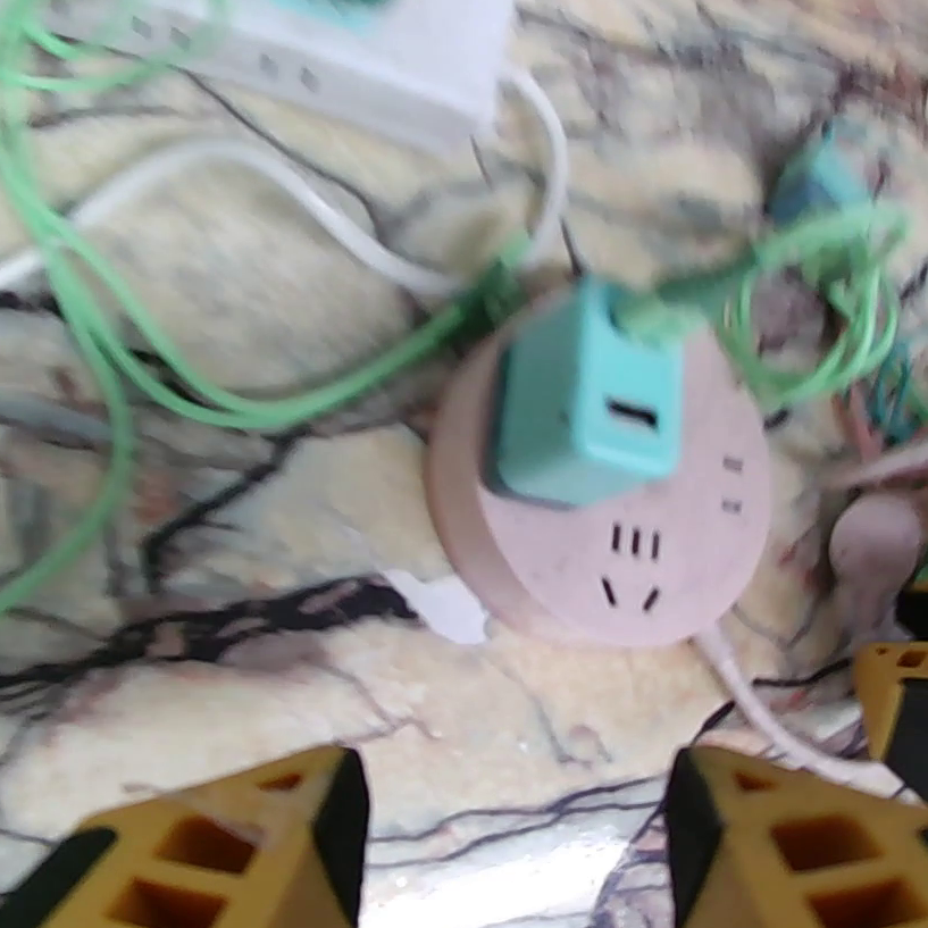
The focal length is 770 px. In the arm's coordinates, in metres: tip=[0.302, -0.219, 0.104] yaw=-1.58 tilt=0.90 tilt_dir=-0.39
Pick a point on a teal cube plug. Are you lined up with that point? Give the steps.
Teal cube plug: pixel (588, 414)
Where the gripper would land if lowered vertically: (318, 709)
Gap right in the image ≈ 0.031 m
Gap up in the image ≈ 0.058 m
Image right, in the arm's axes = (cos(yaw), sin(yaw)) = (cos(-1.58), sin(-1.58)) = (-0.009, -1.000)
Image up, in the arm's axes = (-sin(yaw), cos(yaw)) = (1.000, -0.009)
Move = gap right × image right + gap up × image up = 0.031 × (-0.009, -1.000) + 0.058 × (1.000, -0.009) = (0.058, -0.032) m
Target = tip + move = (0.302, -0.219) + (0.058, -0.032) = (0.360, -0.251) m
Length of the move = √(0.058² + (-0.032)²) = 0.066 m
Lined up (within 0.02 m)? 0.066 ≥ 0.02, so no
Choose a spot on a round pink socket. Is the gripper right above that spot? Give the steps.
Round pink socket: pixel (644, 549)
Where the gripper would land if lowered vertically: (318, 709)
Gap right in the image ≈ 0.077 m
Gap up in the image ≈ 0.042 m
Image right, in the arm's axes = (cos(yaw), sin(yaw)) = (cos(-1.58), sin(-1.58)) = (-0.009, -1.000)
Image up, in the arm's axes = (-sin(yaw), cos(yaw)) = (1.000, -0.009)
Move = gap right × image right + gap up × image up = 0.077 × (-0.009, -1.000) + 0.042 × (1.000, -0.009) = (0.041, -0.077) m
Target = tip + move = (0.302, -0.219) + (0.041, -0.077) = (0.343, -0.296) m
Length of the move = √(0.041² + (-0.077)²) = 0.087 m
Lined up (within 0.02 m)? 0.087 ≥ 0.02, so no
